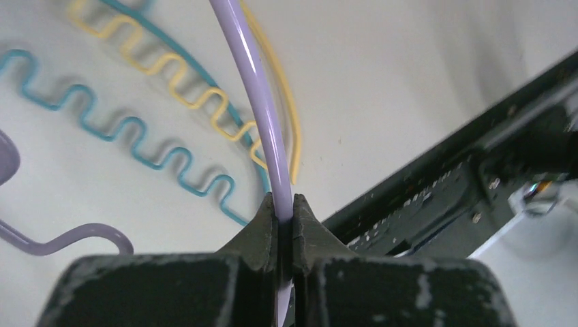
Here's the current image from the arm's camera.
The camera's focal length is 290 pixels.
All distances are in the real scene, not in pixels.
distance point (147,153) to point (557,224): 23.2 inches
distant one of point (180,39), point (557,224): Point (557,224)
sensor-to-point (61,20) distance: 9.9 inches
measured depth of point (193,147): 11.3 inches
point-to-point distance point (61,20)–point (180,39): 3.8 inches
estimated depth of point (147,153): 10.8 inches
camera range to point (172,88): 10.9 inches
